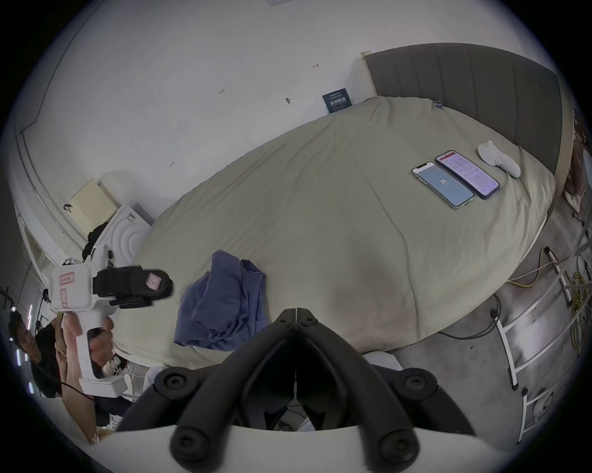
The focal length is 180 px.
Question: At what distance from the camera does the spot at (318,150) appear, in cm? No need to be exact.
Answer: 55

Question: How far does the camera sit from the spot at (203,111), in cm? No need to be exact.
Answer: 87

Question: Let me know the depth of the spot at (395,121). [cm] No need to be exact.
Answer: 47

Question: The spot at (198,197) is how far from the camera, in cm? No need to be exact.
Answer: 87

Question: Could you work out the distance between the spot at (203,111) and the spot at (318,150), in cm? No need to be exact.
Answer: 95

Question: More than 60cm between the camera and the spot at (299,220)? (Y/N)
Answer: N

